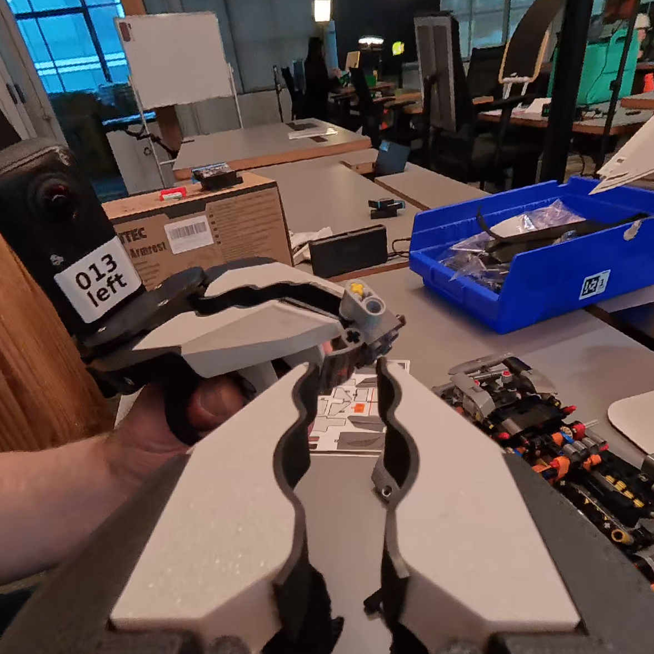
**What's the straight distance from the surface at column 640, row 215 over to the surface at column 293, row 376 in meters? No need to be exact.**
0.67m

**Estimate depth: the surface at column 19, row 199. (Unit: meters) No need to be exact.**
0.21m

**What distance is the surface at column 436, row 216 from the camera at in meters? No need to be exact.**
0.67m

